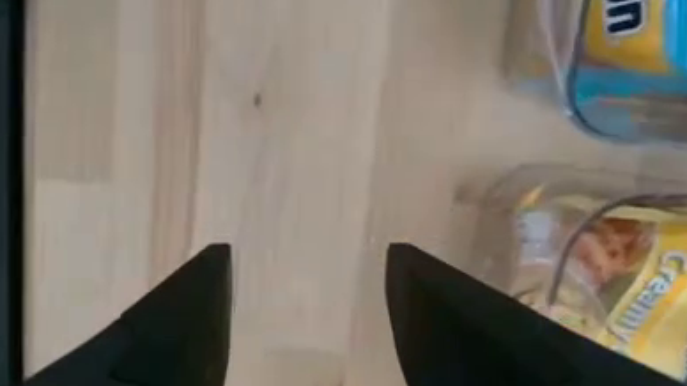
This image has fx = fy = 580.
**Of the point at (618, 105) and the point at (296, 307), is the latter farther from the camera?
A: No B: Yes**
B

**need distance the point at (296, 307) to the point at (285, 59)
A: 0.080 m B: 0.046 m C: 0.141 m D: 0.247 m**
C

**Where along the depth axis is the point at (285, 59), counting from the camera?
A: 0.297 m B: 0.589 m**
A

